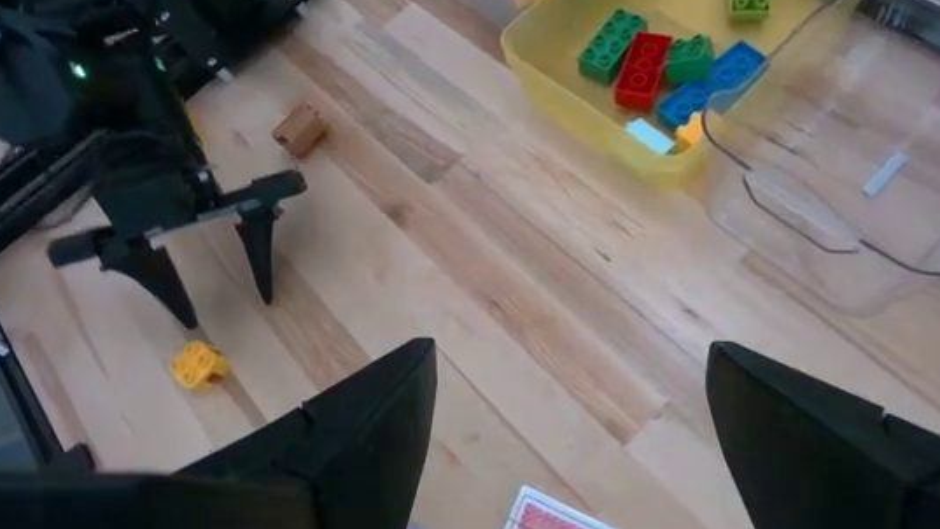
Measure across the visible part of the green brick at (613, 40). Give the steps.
Real size ~ 6.8 cm
Edge pixels: (591, 77), (630, 13)
Size in pixels = sqrt((630 - 591)**2 + (77 - 13)**2) = 75 px
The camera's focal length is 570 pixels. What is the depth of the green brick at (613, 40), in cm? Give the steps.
Depth = focal length * real size / size in pixels = 570 * 6.8 / 75 = 51.7 cm
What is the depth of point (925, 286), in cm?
38.6
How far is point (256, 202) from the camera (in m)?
0.430
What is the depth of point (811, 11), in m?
0.485
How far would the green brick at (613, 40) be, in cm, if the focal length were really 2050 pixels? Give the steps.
Depth = focal length * real size / size in pixels = 2050 * 6.8 / 75 = 185.9 cm
